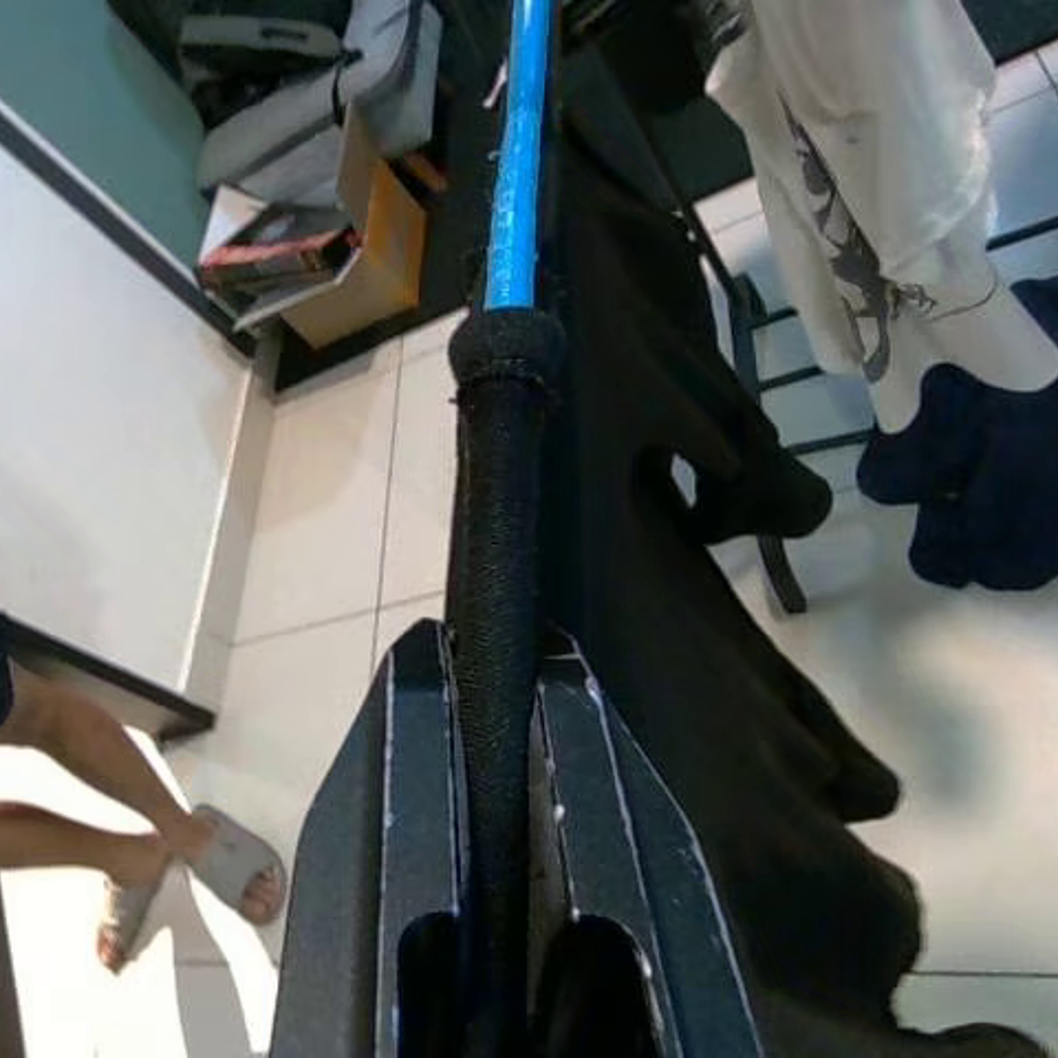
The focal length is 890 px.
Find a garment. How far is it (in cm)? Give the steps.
Pixel: (856, 100)
Opposite edges: (770, 231), (988, 166)
Apparent span = sqrt((988 - 770)^2 + (231 - 166)^2) = 227 px
Actual span ≈ 16.2 cm
Depth = focal length * actual span / apparent span = 890 * 16.2 / 227 = 63.5 cm
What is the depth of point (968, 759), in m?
0.850
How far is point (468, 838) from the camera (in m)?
0.077
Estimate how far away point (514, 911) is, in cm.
8.2
